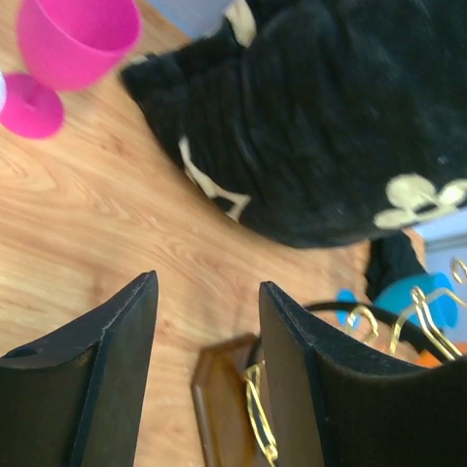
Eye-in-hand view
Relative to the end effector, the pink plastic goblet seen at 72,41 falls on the left.
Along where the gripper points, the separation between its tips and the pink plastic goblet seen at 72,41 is 186 millimetres.
